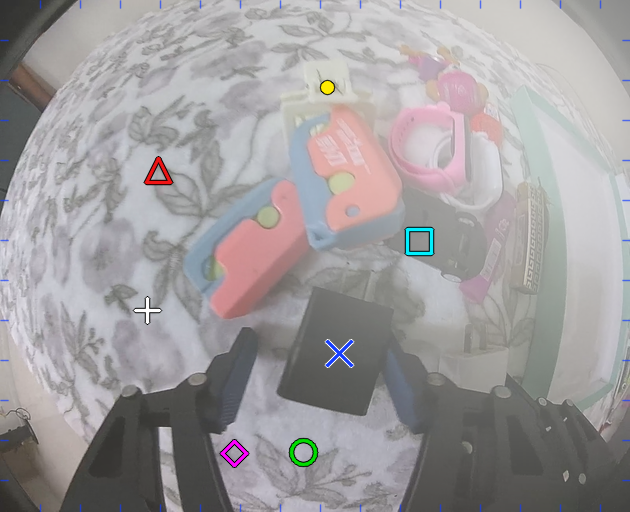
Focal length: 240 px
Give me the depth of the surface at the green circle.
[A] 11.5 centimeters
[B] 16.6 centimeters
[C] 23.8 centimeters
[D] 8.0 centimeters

A

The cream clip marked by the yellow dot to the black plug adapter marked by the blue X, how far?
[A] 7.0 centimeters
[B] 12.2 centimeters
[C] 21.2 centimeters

B

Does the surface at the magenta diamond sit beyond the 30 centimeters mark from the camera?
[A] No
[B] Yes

A

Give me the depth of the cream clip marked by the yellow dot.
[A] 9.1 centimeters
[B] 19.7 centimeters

A

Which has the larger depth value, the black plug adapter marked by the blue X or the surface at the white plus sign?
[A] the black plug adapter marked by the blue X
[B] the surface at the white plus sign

B

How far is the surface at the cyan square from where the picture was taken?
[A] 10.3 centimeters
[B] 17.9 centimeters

A

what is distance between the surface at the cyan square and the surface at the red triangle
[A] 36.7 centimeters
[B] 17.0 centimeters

B

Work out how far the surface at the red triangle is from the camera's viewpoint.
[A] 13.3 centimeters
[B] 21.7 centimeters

A

